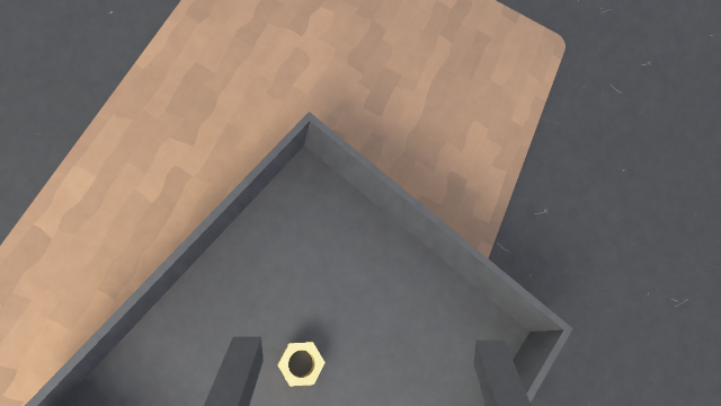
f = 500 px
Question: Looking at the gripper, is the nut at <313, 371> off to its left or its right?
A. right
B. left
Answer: B

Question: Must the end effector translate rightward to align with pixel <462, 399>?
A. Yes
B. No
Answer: A

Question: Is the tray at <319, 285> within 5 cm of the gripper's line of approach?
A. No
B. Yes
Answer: A

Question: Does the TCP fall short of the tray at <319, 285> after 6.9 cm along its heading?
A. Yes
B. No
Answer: A

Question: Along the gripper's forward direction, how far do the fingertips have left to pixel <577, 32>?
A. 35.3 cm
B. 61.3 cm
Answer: A

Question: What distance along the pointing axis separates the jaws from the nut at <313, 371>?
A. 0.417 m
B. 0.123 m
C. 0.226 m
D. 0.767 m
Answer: B

